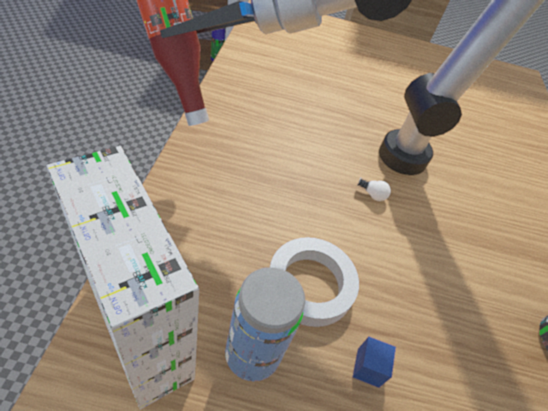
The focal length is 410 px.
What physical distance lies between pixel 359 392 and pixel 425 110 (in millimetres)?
396

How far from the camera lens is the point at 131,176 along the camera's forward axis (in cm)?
33.5

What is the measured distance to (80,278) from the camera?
3.758 ft

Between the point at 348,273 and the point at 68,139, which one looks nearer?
the point at 348,273

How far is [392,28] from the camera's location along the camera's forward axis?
4.087ft

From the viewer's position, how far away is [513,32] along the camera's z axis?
526 millimetres

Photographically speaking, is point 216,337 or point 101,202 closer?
point 101,202

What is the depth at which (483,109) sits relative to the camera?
875mm

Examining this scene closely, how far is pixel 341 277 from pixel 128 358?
0.300 metres

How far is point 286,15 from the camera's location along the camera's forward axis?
0.457 meters

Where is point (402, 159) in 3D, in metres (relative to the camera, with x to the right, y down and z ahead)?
(0.211, -0.076, 0.676)

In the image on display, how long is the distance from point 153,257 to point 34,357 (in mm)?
927

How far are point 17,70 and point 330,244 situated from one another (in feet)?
5.516

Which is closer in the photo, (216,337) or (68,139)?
(216,337)

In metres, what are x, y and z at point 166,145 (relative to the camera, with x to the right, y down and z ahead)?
(-0.171, -0.095, 0.652)

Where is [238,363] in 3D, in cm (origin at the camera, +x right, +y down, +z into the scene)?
(-3.6, 16.1, 41.6)

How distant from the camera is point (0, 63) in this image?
5.475ft

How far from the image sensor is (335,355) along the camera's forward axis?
480 mm

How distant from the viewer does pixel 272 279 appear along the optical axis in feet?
1.200

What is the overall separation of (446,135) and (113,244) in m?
0.691

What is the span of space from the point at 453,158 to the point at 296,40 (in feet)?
1.439

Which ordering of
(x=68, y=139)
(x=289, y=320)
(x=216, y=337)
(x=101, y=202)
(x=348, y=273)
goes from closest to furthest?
(x=101, y=202)
(x=289, y=320)
(x=216, y=337)
(x=348, y=273)
(x=68, y=139)

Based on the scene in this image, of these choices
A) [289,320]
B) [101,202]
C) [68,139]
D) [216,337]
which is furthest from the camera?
[68,139]
